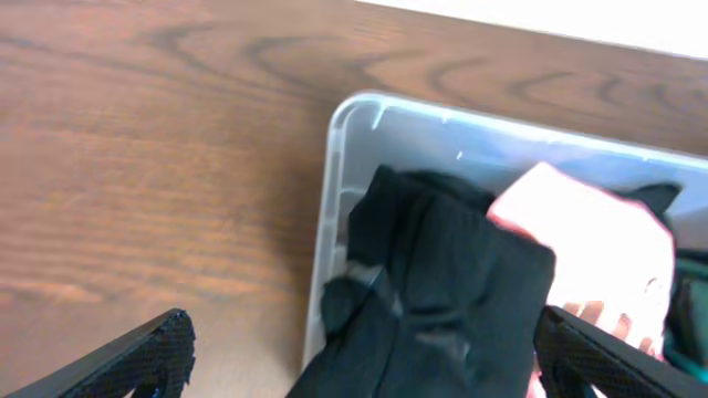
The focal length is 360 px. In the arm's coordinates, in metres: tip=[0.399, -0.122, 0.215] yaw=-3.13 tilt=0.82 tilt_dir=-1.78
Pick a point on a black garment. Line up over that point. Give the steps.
Black garment: at (360, 355)
Spot straight below the gripper: (293, 327)
Gap right in the image ≈ 0.021 m
Gap up in the image ≈ -0.012 m
Image right, in the arm's axes = (cos(yaw), sin(yaw)) = (cos(-3.13), sin(-3.13)) = (-1.000, -0.012)
Image up, in the arm's axes = (-sin(yaw), cos(yaw)) = (0.012, -1.000)
Move = gap right × image right + gap up × image up = 0.021 × (-1.000, -0.012) + (-0.012) × (0.012, -1.000) = (-0.021, 0.012) m
Target = tip + move = (0.399, -0.122) + (-0.021, 0.012) = (0.378, -0.110) m
Length of the move = √((-0.021)² + 0.012²) = 0.024 m
Lined up to begin with (within 0.02 m)? 0.024 ≥ 0.02, so no
